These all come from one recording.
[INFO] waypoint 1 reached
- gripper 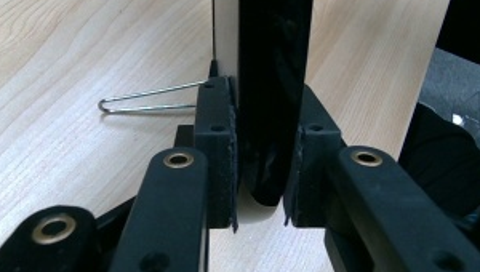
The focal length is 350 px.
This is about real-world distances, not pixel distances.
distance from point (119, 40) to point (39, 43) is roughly 5.3 cm
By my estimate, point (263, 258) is 19.2 cm from the camera.
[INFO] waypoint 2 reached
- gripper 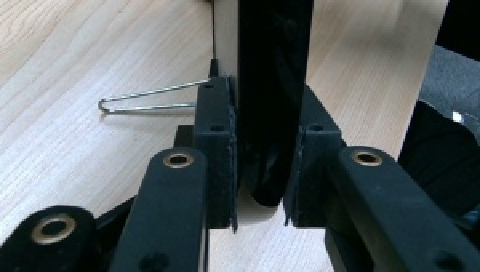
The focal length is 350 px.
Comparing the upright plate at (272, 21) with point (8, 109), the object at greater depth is point (8, 109).
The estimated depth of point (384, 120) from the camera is 26.8 cm.
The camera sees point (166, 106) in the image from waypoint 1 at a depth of 22.7 cm.
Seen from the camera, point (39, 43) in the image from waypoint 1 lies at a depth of 22.7 cm.
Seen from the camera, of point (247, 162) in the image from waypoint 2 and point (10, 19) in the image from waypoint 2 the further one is point (10, 19) in the image from waypoint 2.
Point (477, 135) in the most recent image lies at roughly 124.9 cm from the camera.
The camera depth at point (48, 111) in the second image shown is 20.4 cm.
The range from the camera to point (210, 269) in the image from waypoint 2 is 18.2 cm.
